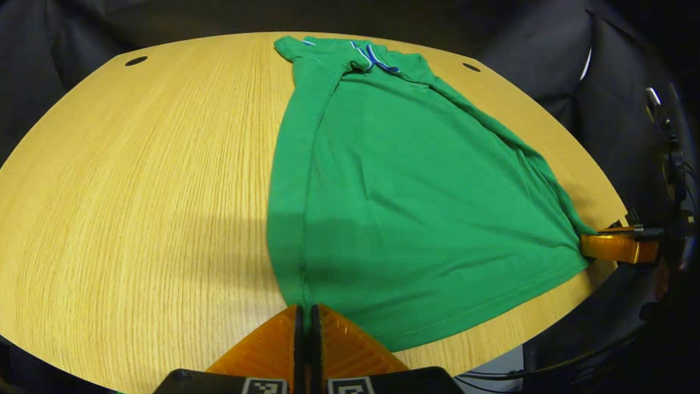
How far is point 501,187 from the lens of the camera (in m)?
0.225

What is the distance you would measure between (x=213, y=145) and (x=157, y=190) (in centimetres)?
6.9

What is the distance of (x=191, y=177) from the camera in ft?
0.528

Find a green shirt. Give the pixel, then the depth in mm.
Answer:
[409,195], 190 mm

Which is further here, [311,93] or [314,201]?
[311,93]

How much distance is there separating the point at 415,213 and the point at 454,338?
11.1cm

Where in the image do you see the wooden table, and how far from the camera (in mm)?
(140, 209), 131 mm

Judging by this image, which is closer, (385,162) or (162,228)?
(162,228)

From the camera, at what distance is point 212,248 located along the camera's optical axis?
0.137 m

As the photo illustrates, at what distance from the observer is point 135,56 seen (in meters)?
0.297

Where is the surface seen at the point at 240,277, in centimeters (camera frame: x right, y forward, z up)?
(-6.6, 13.0, -5.8)

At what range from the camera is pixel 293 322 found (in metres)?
0.100

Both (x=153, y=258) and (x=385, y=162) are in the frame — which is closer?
(x=153, y=258)

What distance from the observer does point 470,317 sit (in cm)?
14.0

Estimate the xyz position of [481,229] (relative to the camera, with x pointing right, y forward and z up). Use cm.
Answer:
(11.6, 18.6, -3.1)

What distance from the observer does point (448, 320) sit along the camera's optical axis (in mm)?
138

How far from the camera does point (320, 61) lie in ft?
0.987

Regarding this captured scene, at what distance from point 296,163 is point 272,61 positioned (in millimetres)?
258

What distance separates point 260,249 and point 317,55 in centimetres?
34.6
